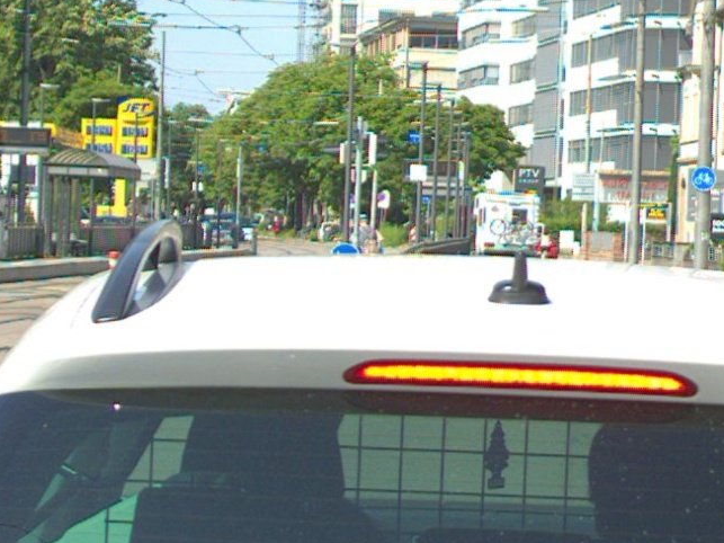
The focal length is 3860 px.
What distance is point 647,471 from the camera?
3.89 metres

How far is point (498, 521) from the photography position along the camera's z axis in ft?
12.8

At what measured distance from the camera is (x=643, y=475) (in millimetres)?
3915

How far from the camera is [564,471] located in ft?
13.0

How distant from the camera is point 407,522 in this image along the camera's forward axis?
3927mm

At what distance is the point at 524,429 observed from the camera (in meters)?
3.95
